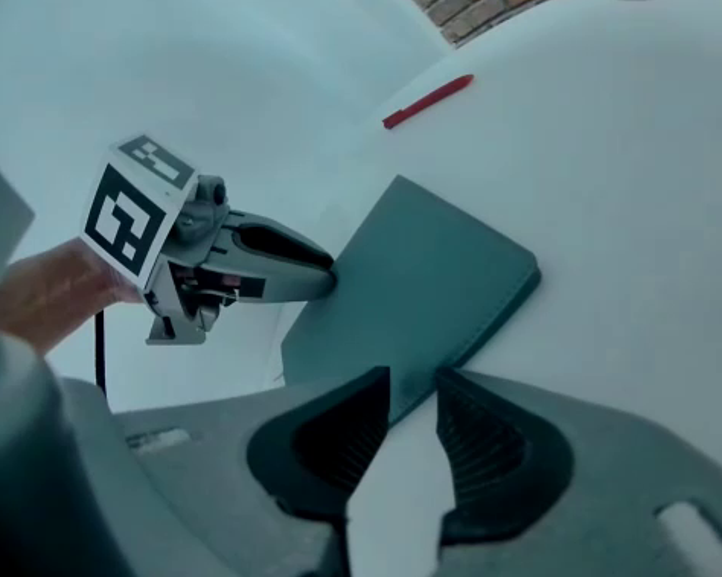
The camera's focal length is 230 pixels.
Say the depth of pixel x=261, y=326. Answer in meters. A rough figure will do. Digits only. 0.34
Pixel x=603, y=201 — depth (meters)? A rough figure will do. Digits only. 0.06
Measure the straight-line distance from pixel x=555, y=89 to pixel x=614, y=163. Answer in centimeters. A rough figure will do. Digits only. 9
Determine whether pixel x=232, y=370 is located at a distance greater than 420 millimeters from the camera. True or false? False.
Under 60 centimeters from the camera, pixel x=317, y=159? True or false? True.
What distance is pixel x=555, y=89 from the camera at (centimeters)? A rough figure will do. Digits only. 8
